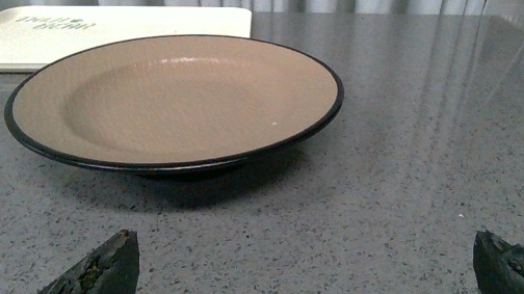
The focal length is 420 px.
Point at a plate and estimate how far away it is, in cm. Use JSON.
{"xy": [161, 106], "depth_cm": 32.6}
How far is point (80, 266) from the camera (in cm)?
8.3
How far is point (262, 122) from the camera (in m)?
0.30
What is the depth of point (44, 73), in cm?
30.0
